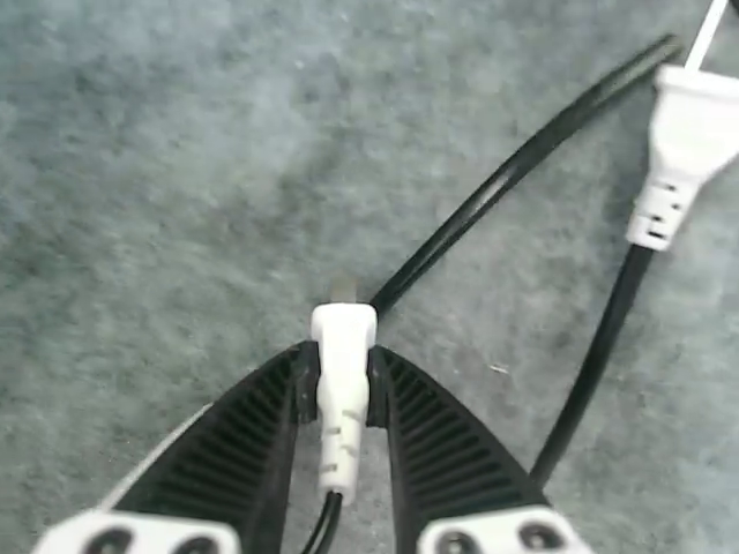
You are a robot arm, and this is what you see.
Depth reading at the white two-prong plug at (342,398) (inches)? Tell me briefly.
Approximately 4.6 inches.
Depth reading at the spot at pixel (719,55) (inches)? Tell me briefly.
Approximately 4.6 inches.
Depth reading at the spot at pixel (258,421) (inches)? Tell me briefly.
Approximately 3.9 inches.
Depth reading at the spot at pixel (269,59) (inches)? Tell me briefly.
Approximately 4.5 inches.
